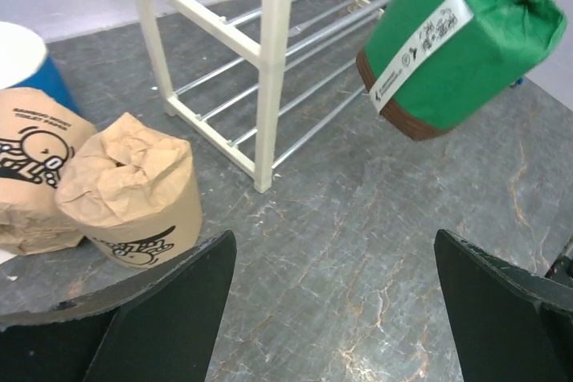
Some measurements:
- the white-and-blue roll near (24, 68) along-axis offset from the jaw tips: 233 millimetres
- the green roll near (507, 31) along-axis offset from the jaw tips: 129 millimetres
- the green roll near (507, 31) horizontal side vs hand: right
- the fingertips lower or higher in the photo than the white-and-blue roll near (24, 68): lower
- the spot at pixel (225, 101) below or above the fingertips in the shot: above
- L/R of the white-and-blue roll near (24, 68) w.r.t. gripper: left
